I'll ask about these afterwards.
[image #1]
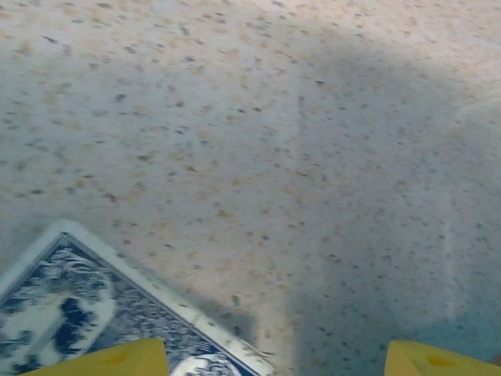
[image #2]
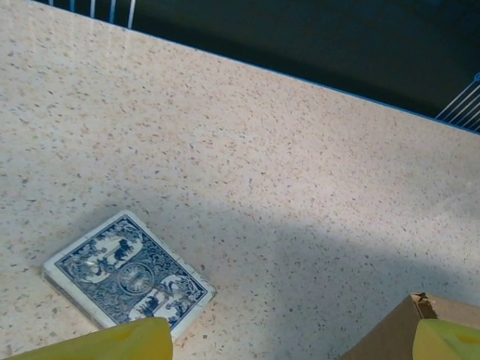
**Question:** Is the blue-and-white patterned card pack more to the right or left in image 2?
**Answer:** left

